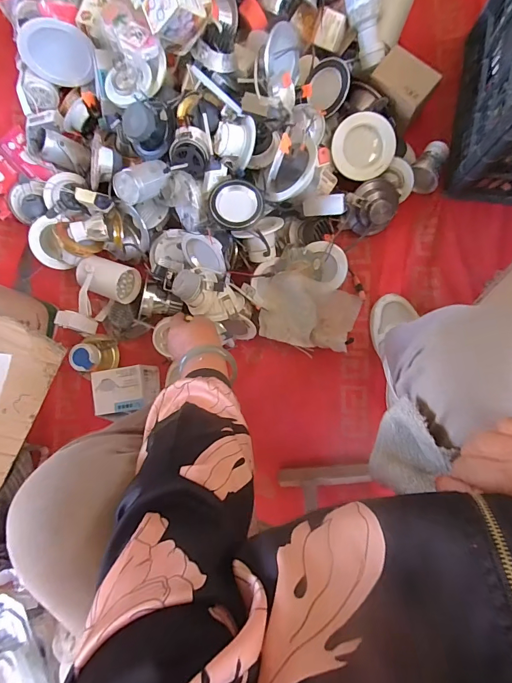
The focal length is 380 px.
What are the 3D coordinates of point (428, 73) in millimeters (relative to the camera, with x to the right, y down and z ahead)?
(299, -465, 661)

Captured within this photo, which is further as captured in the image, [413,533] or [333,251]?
[333,251]

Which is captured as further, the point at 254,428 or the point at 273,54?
the point at 254,428

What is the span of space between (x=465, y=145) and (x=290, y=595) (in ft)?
2.678

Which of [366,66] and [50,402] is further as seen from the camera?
[50,402]

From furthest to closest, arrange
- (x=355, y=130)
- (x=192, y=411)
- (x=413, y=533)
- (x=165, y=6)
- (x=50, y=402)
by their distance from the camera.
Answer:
(x=50, y=402), (x=355, y=130), (x=165, y=6), (x=192, y=411), (x=413, y=533)

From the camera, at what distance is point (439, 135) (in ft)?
2.550

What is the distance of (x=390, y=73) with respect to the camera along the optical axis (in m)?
0.670

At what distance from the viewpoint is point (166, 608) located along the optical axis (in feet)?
0.642

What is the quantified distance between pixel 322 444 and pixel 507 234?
55.0cm

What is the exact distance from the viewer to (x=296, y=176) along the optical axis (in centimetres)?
62.4

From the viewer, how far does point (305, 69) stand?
0.724 meters

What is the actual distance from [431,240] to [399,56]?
0.324 m

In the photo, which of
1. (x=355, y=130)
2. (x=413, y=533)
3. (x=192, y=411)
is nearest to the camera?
(x=413, y=533)

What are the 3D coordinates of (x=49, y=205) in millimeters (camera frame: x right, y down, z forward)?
(-409, -269, 742)

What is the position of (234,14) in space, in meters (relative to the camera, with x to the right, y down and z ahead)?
(-0.040, -0.622, 0.720)

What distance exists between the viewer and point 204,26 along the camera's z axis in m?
0.620

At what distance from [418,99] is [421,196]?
0.164 meters

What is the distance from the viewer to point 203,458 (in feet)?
1.049

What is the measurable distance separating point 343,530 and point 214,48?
0.735 m

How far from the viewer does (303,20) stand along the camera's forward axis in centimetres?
71.2

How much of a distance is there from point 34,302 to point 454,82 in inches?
37.05

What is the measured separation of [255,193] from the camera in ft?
2.106
